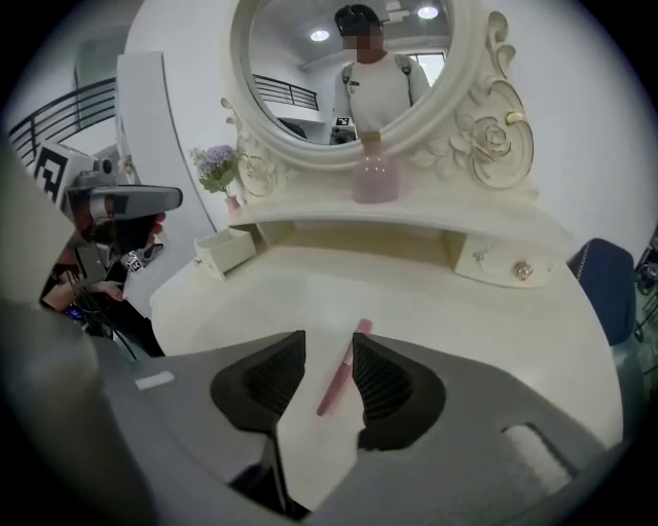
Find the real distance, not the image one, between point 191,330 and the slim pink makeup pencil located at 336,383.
0.253 m
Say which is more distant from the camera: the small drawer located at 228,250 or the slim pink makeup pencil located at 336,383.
the small drawer
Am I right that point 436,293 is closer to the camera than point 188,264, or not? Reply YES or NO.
YES
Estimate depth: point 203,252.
0.278 m
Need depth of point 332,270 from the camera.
0.258 m
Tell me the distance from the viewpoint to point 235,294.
0.256 m
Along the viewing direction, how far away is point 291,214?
0.267 m
